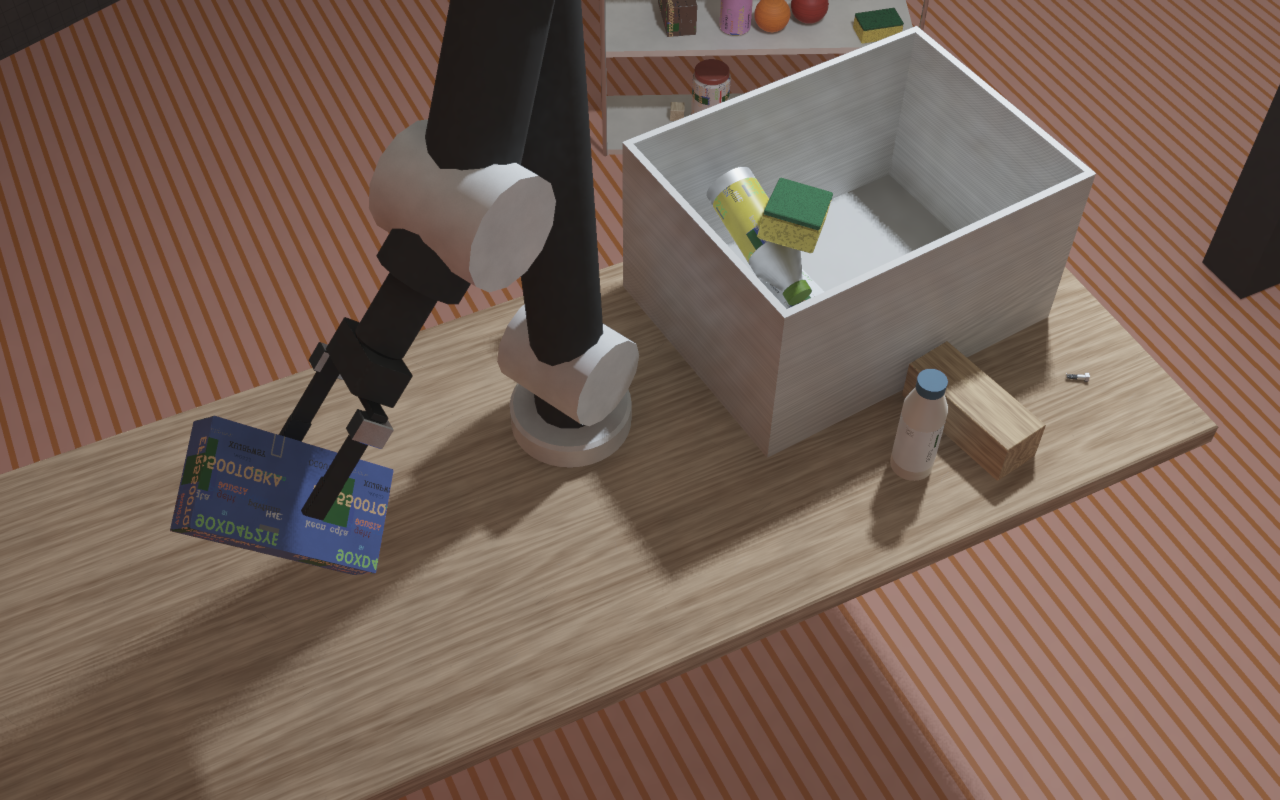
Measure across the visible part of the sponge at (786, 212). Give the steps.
Actual size ≈ 6.3 cm
Edge pixels: (766, 206), (823, 223)
Size in the image = sqrt((823 - 766)^2 + (223 - 206)^2) = 59 px
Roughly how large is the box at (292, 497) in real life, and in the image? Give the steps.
Actual size ≈ 17.9 cm
Edge pixels: (183, 471), (384, 519)
Size in the image = sqrt((384 - 183)^2 + (519 - 471)^2) = 207 px
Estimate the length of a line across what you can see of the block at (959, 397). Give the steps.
Actual size ≈ 15.9 cm
Edge pixels: (917, 359), (1028, 459)
Size in the image = sqrt((1028 - 917)^2 + (459 - 359)^2) = 149 px
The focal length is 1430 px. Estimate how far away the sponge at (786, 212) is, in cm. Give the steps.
Distance from the camera = focal length * actual size / size in the image = 1430 * 6.3 / 59 = 152.7 cm
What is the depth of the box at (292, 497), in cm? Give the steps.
Distance from the camera = focal length * actual size / size in the image = 1430 * 17.9 / 207 = 123.7 cm
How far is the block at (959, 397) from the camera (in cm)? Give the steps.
Distance from the camera = focal length * actual size / size in the image = 1430 * 15.9 / 149 = 152.6 cm
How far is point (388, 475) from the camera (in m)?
1.254
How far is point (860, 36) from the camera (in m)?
2.971
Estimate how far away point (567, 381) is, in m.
1.426
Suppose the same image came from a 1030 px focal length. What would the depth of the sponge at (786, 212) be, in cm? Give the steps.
Distance from the camera = focal length * actual size / size in the image = 1030 * 6.3 / 59 = 110.0 cm
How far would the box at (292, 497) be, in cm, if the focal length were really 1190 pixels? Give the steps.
Distance from the camera = focal length * actual size / size in the image = 1190 * 17.9 / 207 = 102.9 cm
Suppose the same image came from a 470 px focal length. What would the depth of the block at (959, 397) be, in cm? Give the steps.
Distance from the camera = focal length * actual size / size in the image = 470 * 15.9 / 149 = 50.2 cm
